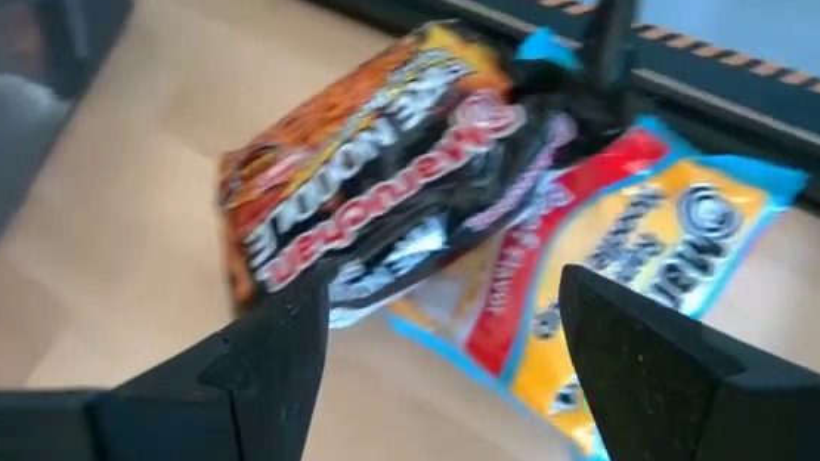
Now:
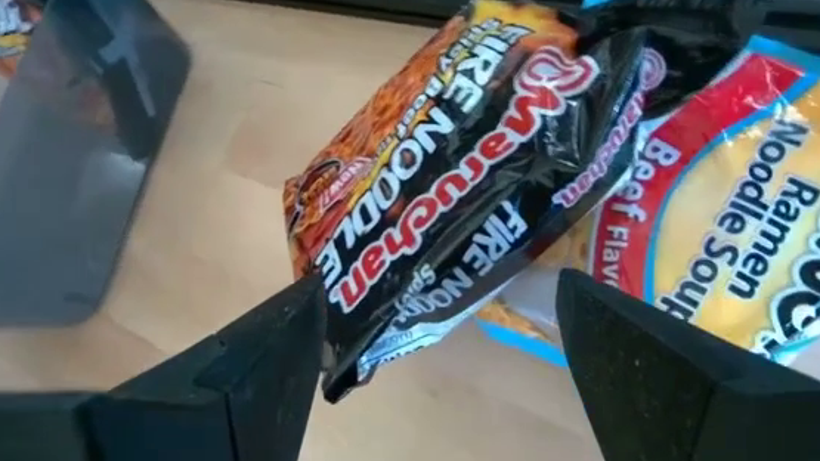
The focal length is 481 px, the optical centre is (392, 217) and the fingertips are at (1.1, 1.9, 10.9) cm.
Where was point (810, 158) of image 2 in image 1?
[661, 220]
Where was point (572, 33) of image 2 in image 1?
[507, 81]
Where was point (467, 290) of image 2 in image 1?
[384, 286]
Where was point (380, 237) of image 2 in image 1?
[314, 227]
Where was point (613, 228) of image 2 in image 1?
[510, 251]
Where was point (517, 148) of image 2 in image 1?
[447, 173]
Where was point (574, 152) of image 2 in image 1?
[491, 187]
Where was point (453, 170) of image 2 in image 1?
[389, 180]
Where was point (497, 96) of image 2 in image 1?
[435, 123]
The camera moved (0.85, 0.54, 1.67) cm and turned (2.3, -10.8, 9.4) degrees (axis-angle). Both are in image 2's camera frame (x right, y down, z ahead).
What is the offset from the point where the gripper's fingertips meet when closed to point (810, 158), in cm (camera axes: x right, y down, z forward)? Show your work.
Same point in image 1: (661, 220)
Lens distortion: small
Without the rotation = (661, 220) rotated by (-2.3, 10.8, -9.4) degrees = (793, 183)
Parallax in y = 183 - 158 = 25 px
Pixels from centre = 183 - 217 = -34 px
Depth = (focal length · move down - pixels from centre · move ahead) / parallax = (481 · 0.54 - (-34) · 1.67) / 25 = (259.74 - (-56.78)) / 25 = 316.52 / 25 = 12.7 cm
Right of the camera ≈ 11.2 cm
Down from the camera ≈ -1.6 cm
Offset = (right, down, depth) - fingertips = (11.2, -1.6, 12.7) - (1.1, 1.9, 10.9) = (10.1, -3.5, 1.8) cm
Is that point where the fingertips would close? no
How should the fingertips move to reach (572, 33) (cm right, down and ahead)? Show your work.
Same point in image 1: (507, 81)
Lens distortion: small
Without the rotation = (507, 81) rotated by (-2.3, 10.8, -9.4) degrees = (582, 69)
Parallax in y = 69 - 33 = 36 px
Pixels from centre = 69 - 217 = -148 px
Depth = (focal length · move down - pixels from centre · move ahead) / parallax = (481 · 0.54 - (-148) · 1.67) / 36 = (259.74 - (-247.16)) / 36 = 506.9 / 36 = 14.1 cm
Right of the camera = (x - centre x) · depth / focal length = (572 - 392) · 14.1 / 481 = 5.3 cm
Down from the camera = (y - centre y) · depth / focal length = (33 - 217) · 14.1 / 481 = -5.4 cm
Offset = (right, down, depth) - fingertips = (5.3, -5.4, 14.1) - (1.1, 1.9, 10.9) = (4.2, -7.3, 3.2) cm
Is that point where the fingertips would close? no
